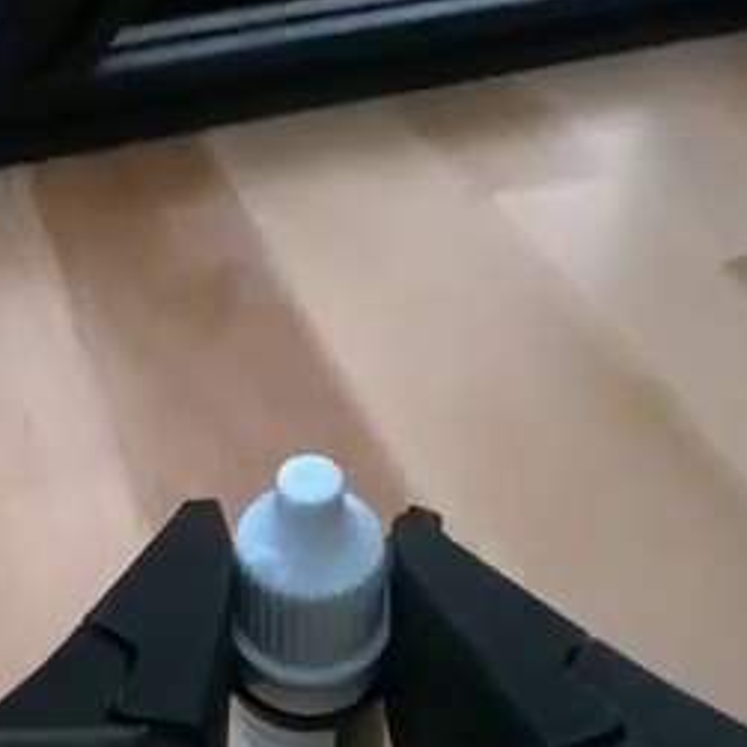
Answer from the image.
Query: Find the true width of the white cap near column 313, row 569.
[A] 0.014 metres
[B] 0.024 metres
Result: [A]
Query: If you measured the white cap near column 313, row 569 with a tape, what would you get along its longest side?
[A] 0.022 metres
[B] 0.010 metres
[C] 0.002 metres
[D] 0.005 metres
Result: [A]
Query: camera to the white cap near column 313, row 569 distance pls
[A] 0.055 metres
[B] 0.087 metres
[C] 0.034 metres
Result: [B]
